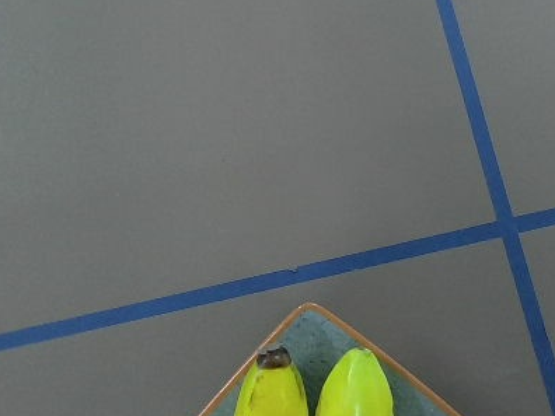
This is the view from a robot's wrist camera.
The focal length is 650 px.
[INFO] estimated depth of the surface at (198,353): 16 inches.
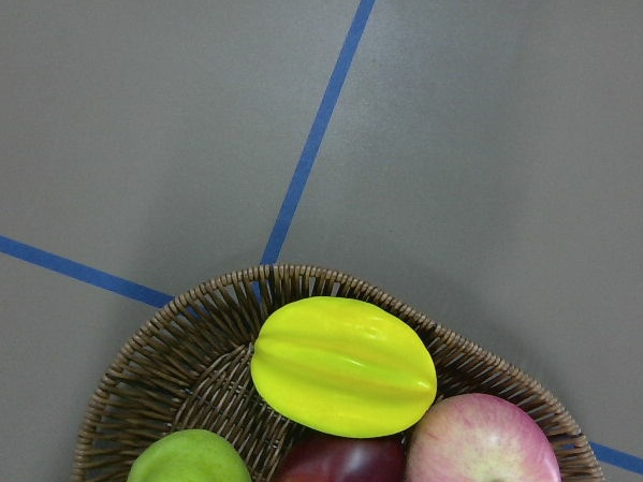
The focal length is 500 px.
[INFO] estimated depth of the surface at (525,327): 13 inches.
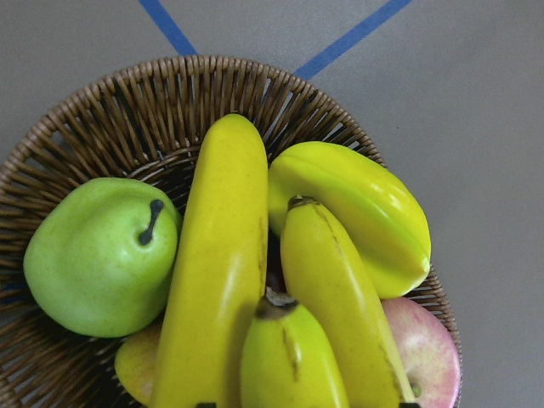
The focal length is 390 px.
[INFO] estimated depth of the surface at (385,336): 6 inches.
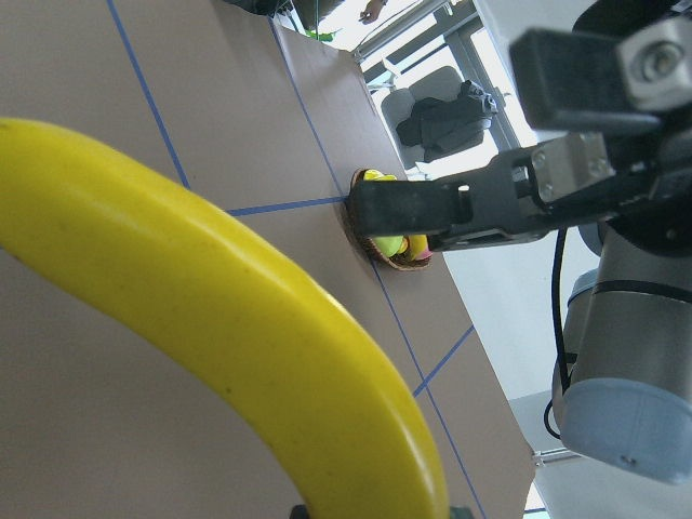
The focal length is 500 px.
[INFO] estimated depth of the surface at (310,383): 4 inches.
